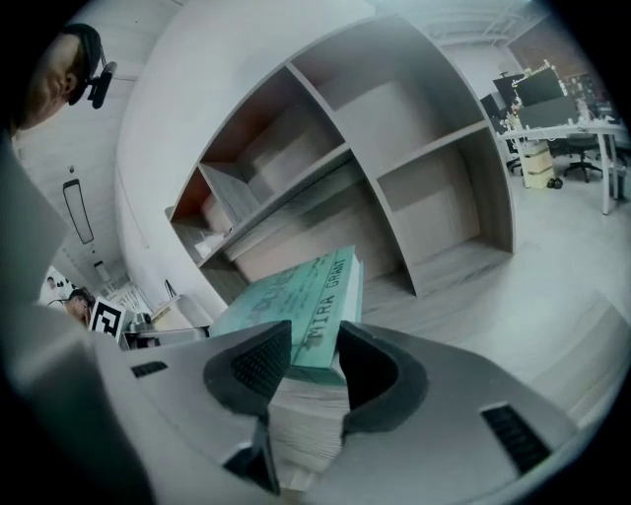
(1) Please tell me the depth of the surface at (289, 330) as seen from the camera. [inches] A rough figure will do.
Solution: approx. 4 inches
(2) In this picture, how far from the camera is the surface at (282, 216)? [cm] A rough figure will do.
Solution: approx. 42 centimeters
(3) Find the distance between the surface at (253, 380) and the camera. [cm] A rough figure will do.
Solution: approx. 6 centimeters
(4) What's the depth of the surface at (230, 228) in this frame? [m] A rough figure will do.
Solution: approx. 0.51 meters
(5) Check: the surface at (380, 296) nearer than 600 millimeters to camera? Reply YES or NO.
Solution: YES
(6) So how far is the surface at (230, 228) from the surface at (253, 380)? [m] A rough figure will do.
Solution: approx. 0.56 meters
